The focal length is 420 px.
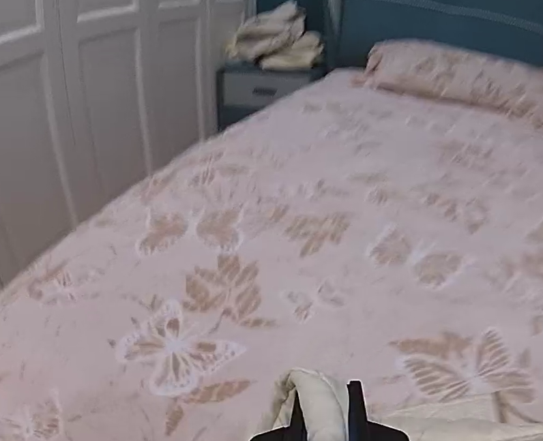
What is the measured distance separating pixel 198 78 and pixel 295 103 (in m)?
0.789

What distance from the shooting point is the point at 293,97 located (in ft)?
3.823

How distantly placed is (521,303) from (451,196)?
0.878ft

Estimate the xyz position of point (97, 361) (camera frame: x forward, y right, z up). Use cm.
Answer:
(35.0, -16.4, -12.3)

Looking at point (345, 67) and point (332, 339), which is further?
point (345, 67)

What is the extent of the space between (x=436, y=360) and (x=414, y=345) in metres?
0.027

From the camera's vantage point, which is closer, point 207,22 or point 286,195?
point 286,195

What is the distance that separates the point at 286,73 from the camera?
5.588 feet

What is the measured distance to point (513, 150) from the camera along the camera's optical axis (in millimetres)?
880

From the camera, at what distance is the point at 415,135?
91.5 cm

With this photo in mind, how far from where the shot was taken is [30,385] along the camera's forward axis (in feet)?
1.050

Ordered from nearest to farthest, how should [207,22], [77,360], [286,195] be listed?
[77,360] → [286,195] → [207,22]

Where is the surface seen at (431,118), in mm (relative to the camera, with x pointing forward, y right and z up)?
(1067, 423, 290)

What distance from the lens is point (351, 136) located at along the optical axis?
34.78 inches

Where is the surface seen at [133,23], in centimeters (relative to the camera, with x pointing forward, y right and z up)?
(126.8, -47.9, 67.8)

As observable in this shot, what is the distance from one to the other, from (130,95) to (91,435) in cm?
128.5

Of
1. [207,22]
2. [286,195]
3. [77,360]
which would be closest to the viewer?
[77,360]

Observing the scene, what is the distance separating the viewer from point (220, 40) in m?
1.806

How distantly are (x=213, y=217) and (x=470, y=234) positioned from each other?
0.359 m

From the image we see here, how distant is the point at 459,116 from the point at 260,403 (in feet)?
3.523

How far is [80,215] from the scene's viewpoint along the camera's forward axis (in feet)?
4.129

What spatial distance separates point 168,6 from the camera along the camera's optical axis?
1.411m

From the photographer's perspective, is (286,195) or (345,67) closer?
(286,195)
